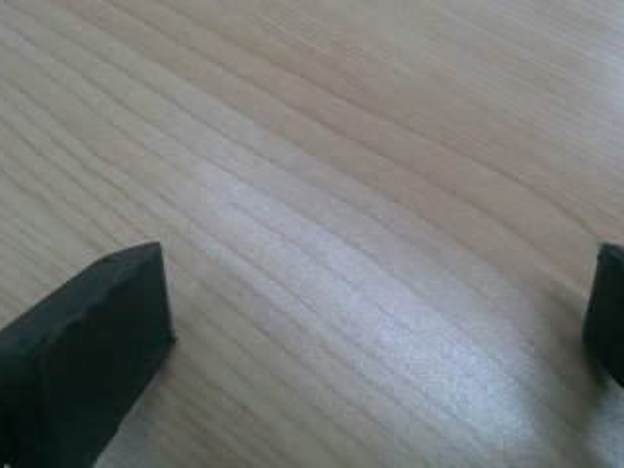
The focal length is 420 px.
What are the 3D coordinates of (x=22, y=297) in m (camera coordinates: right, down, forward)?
(-0.070, 0.015, 0.106)

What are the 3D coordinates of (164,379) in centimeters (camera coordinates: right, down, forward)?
(-3.3, 3.2, 9.6)

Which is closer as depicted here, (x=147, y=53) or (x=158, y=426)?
(x=158, y=426)

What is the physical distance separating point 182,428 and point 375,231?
63mm

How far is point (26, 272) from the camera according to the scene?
0.109m

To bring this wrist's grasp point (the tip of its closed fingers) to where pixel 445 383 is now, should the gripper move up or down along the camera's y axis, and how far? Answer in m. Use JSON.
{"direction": "down", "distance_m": 0.025}

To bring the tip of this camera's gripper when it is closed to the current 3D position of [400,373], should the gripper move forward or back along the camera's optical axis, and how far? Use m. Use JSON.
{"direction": "back", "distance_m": 0.018}

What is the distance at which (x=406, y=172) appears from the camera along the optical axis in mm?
116

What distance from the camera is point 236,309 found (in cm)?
10.2

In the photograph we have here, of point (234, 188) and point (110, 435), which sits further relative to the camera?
point (234, 188)

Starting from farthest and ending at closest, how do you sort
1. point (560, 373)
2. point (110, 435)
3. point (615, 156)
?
point (615, 156) → point (560, 373) → point (110, 435)

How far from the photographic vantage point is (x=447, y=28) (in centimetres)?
14.0

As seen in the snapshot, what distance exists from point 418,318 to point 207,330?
49 mm

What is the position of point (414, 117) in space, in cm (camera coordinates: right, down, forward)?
(3.0, -3.4, 12.4)

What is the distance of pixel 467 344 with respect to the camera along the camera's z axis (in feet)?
0.312

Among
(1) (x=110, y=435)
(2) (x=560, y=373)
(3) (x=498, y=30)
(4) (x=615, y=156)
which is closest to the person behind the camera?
(1) (x=110, y=435)

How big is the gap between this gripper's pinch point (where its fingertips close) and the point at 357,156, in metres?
0.031

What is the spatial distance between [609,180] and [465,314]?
5.9cm

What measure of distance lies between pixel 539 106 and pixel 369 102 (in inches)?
2.02

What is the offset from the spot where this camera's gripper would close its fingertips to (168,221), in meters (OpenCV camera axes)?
(-0.053, -0.012, 0.001)

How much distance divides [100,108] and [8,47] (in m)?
0.045

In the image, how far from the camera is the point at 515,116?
4.82 inches

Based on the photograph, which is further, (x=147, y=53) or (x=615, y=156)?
(x=147, y=53)

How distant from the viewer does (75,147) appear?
125 millimetres

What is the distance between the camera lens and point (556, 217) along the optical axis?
0.107 m

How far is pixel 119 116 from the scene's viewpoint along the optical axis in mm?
129

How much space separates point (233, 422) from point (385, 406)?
0.033m
